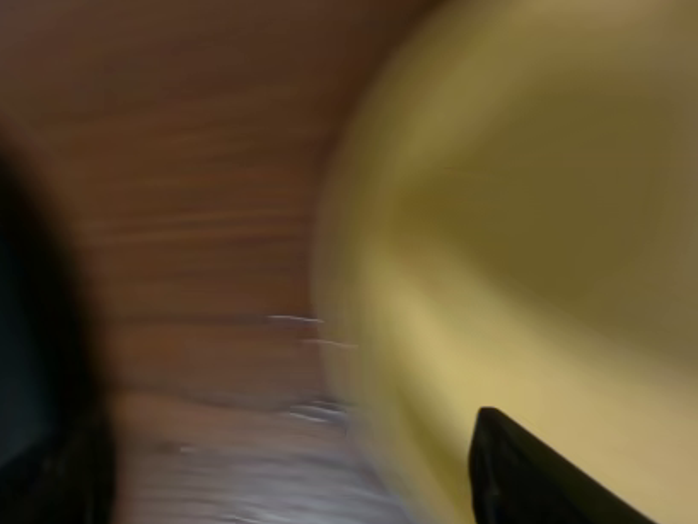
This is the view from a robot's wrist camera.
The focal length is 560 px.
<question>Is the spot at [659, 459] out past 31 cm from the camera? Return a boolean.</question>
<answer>false</answer>
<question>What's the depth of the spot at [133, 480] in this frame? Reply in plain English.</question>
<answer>20.5 cm.</answer>
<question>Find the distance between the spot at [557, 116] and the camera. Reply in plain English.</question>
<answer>The spot at [557, 116] sits about 17.4 cm away.</answer>
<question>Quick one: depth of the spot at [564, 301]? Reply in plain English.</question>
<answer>17.3 cm, roughly.</answer>
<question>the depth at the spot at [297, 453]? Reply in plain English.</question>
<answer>19.1 cm or so.</answer>
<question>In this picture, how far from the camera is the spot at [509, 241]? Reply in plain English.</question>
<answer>Close to 17.7 cm.</answer>
